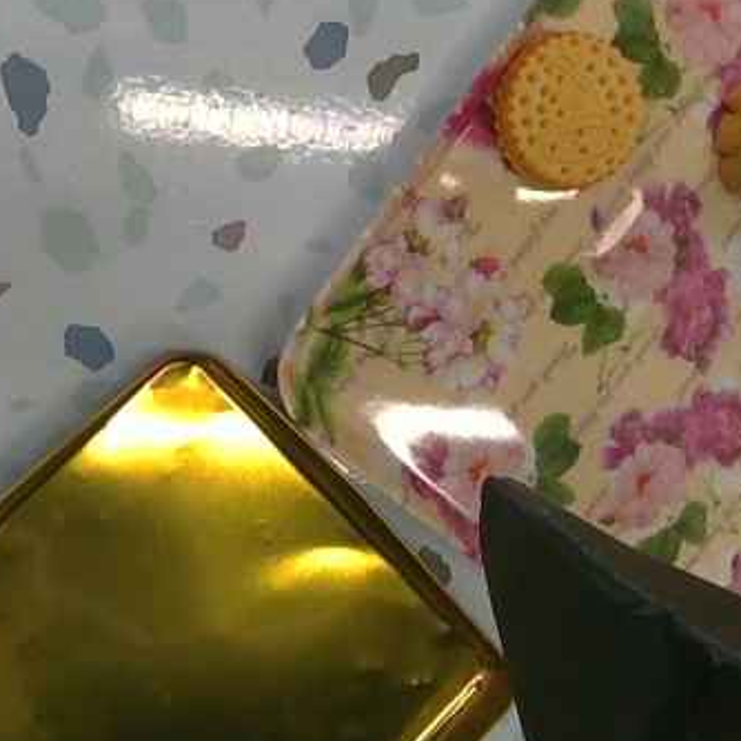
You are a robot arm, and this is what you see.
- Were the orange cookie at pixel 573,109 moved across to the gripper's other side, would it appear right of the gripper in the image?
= no
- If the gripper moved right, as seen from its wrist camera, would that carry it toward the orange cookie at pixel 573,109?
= yes
